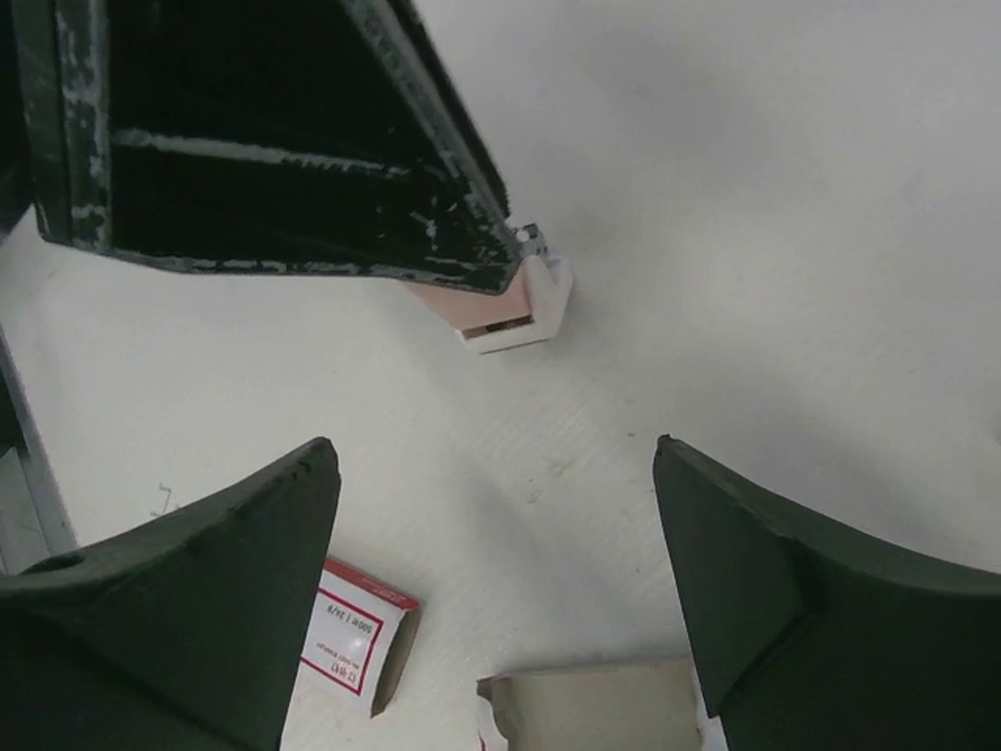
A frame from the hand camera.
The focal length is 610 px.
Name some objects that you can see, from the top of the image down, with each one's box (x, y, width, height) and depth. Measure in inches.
1. red and white box: [300, 559, 121, 158], 8.2 in
2. open cardboard box: [477, 659, 225, 92], 7.2 in

